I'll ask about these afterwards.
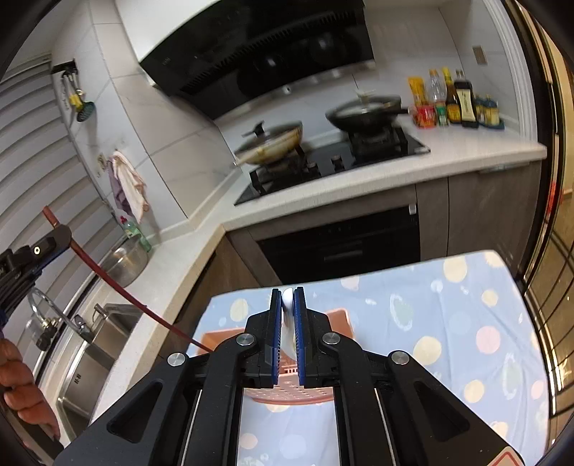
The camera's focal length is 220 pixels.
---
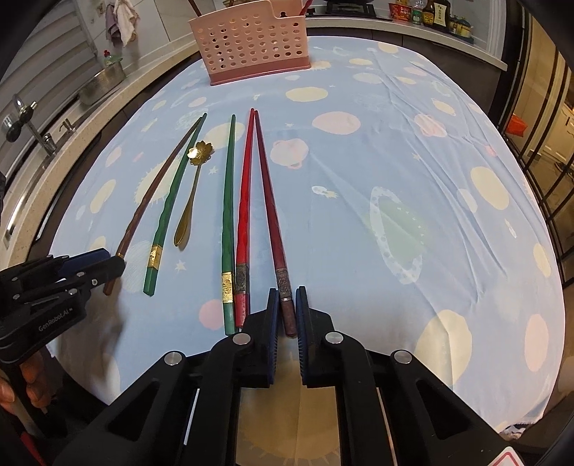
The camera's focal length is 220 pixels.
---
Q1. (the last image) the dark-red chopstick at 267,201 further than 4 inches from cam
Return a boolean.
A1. True

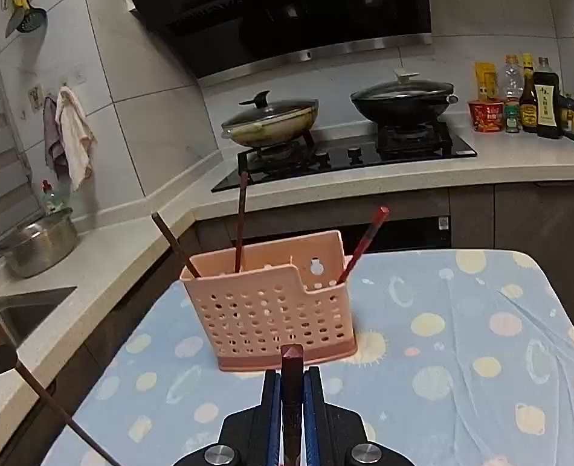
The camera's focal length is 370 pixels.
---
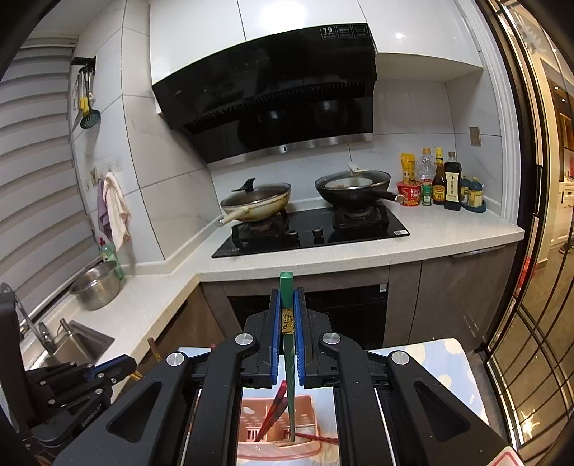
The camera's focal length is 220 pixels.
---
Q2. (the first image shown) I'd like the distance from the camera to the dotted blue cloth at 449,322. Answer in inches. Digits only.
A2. 10

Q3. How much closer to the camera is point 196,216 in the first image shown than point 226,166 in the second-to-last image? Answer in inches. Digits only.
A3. 22

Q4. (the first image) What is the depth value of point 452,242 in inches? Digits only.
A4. 26

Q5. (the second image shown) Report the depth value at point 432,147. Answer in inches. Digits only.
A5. 7

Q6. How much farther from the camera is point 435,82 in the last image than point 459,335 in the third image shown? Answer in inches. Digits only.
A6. 14

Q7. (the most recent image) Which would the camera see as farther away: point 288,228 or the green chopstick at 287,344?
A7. point 288,228

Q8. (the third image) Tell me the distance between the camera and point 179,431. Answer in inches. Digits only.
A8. 15

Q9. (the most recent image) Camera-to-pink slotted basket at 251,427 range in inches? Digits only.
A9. 10

